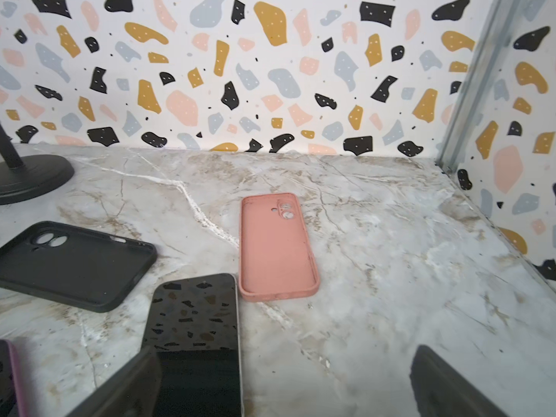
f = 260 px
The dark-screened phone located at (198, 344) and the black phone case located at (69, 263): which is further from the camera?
black phone case
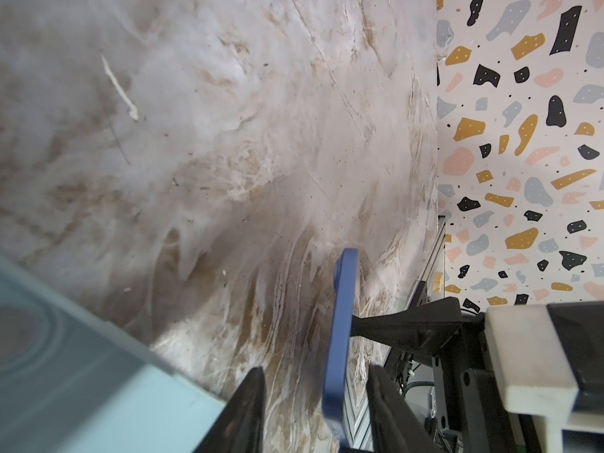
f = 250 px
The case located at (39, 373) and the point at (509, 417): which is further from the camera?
point at (509, 417)
